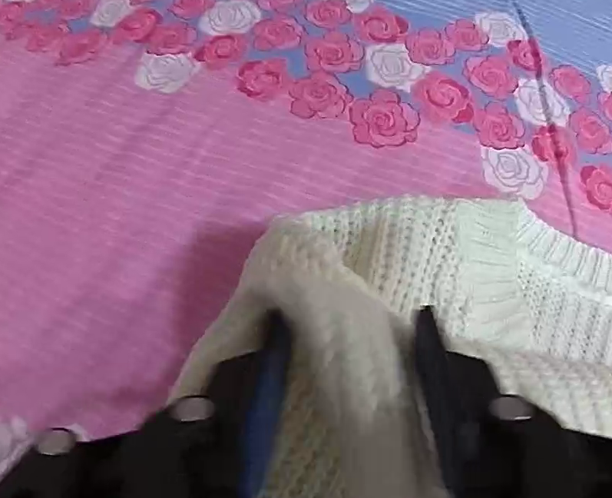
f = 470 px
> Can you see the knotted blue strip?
No.
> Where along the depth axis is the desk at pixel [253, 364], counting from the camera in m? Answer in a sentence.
I can't spot any desk.
> does pixel [107, 388] exceed 0.1 metres in distance from the camera
Yes.
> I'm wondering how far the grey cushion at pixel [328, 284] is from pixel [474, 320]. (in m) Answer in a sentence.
I don't see the grey cushion anywhere in the frame.
